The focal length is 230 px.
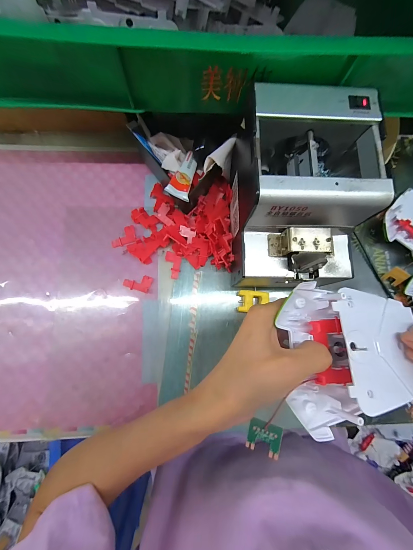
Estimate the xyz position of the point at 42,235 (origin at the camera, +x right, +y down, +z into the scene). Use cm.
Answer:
(-23.3, -5.7, 32.6)

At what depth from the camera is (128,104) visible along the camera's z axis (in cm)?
23.5

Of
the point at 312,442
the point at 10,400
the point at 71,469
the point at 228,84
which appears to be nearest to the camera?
the point at 71,469

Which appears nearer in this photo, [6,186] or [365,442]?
[6,186]

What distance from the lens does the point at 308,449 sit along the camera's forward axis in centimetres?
29.4

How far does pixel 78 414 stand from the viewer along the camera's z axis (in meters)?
0.288

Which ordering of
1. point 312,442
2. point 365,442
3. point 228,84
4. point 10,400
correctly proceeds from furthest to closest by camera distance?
point 365,442 > point 312,442 > point 10,400 > point 228,84

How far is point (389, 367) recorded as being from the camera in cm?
16.0

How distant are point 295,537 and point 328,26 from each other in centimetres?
51.6

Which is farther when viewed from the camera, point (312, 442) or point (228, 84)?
point (312, 442)

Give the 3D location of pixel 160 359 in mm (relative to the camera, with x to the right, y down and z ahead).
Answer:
(-61, 112, 303)

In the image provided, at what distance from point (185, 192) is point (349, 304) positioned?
205 millimetres

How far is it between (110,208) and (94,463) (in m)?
0.301

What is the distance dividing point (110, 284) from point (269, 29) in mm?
349

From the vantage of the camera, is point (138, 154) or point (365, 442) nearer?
point (138, 154)

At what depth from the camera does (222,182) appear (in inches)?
12.99

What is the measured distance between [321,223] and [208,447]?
32.3 centimetres

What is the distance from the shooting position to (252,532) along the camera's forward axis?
0.183m

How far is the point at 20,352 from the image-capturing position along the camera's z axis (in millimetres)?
294

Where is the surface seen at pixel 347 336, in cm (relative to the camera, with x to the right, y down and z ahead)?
(10.0, 4.4, 16.2)

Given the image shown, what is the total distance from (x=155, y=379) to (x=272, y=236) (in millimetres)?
232

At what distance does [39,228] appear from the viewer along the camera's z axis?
1.074 ft

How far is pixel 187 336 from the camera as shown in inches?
12.21
